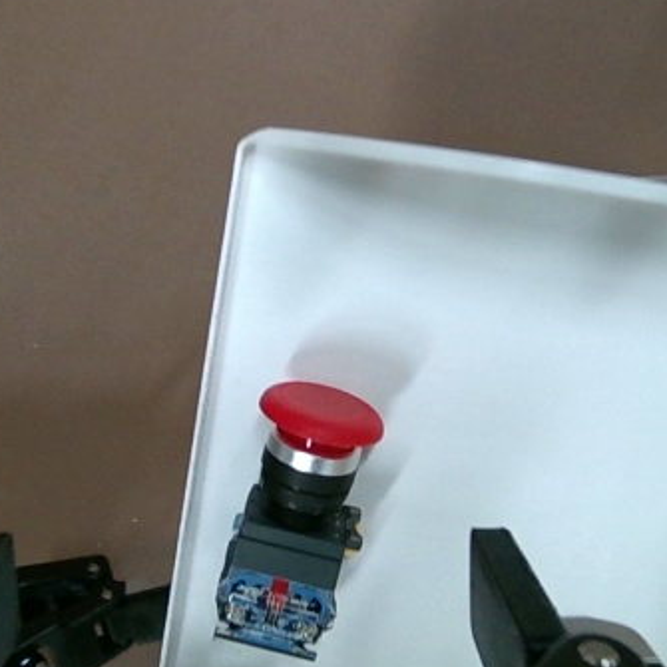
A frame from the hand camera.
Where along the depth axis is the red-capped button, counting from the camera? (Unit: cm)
23.2
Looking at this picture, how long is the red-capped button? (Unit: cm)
3.8
